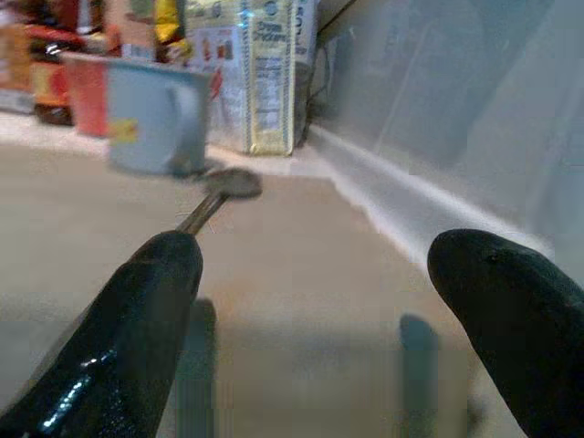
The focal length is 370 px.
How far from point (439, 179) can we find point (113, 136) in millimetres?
232

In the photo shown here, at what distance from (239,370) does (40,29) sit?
484mm

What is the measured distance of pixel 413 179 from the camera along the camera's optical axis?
0.768ft

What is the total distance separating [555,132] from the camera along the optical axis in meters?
0.135

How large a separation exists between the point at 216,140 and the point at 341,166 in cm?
18.1

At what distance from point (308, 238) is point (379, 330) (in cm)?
7.7

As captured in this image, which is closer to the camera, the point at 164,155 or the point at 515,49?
the point at 515,49

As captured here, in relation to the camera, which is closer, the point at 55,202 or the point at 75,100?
the point at 55,202

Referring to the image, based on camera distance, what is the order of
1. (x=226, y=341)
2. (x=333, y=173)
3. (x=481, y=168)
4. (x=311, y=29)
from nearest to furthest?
(x=226, y=341) < (x=481, y=168) < (x=333, y=173) < (x=311, y=29)

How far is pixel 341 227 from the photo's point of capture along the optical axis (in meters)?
0.224

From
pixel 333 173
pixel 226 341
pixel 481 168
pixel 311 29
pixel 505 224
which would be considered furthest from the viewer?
pixel 311 29

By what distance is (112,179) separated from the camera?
9.96 inches

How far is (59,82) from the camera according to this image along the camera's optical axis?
43.6cm

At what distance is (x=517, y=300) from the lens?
0.225 ft

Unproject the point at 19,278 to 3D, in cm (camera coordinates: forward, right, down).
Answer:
(12.5, -9.3, 2.1)

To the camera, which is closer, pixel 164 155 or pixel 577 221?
pixel 577 221

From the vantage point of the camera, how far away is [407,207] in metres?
0.223

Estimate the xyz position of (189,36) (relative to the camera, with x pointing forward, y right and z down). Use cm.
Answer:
(46.0, -12.8, -22.5)

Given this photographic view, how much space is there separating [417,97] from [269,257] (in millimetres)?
160

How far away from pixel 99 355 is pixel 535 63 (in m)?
0.178

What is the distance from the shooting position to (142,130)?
26.7cm

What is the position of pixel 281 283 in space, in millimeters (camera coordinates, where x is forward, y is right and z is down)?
(148, -4, 27)

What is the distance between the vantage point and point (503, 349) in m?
0.074
